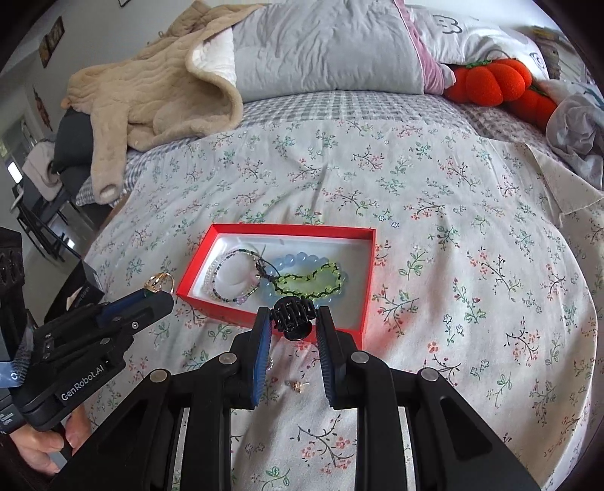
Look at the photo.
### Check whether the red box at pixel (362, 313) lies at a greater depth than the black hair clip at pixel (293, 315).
yes

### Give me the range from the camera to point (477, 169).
around 288 millimetres

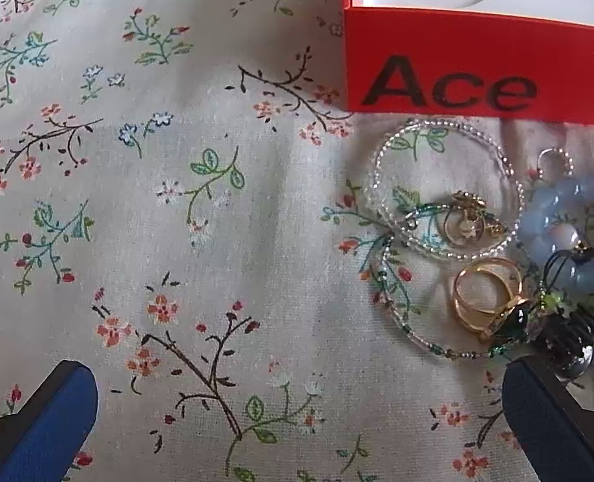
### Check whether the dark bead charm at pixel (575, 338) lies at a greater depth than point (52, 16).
no

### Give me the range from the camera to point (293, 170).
around 182 millimetres

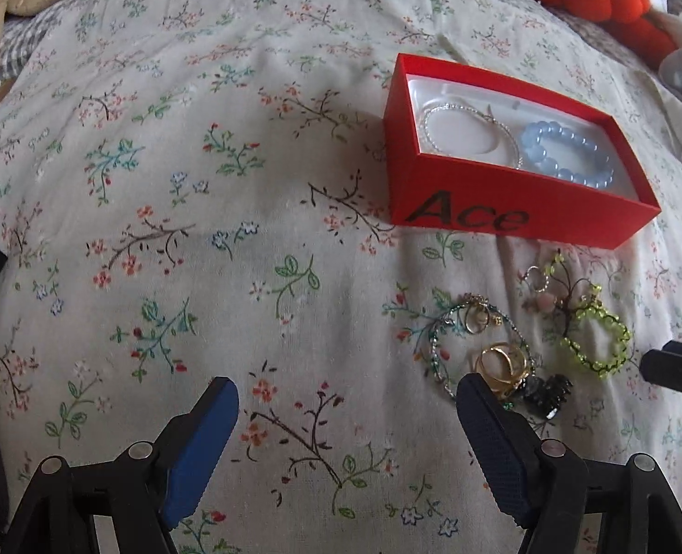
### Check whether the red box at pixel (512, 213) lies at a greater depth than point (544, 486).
yes

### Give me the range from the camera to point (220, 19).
around 299 millimetres

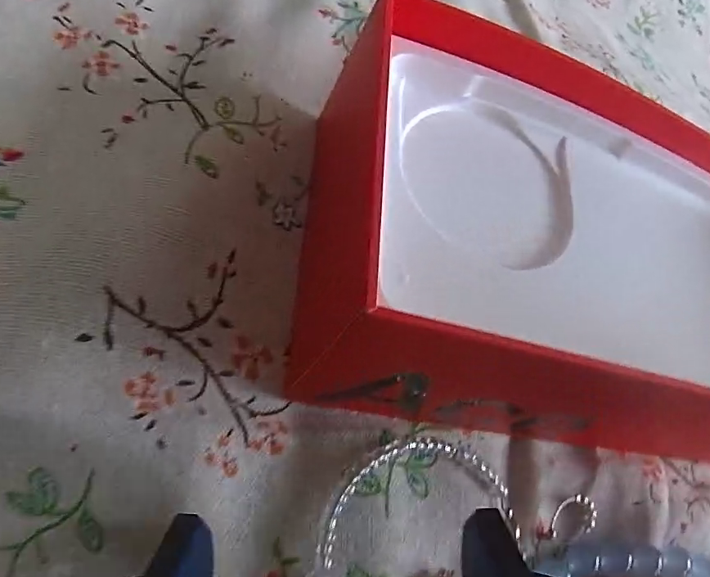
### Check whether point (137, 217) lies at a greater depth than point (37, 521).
yes

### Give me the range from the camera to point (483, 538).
around 99 millimetres

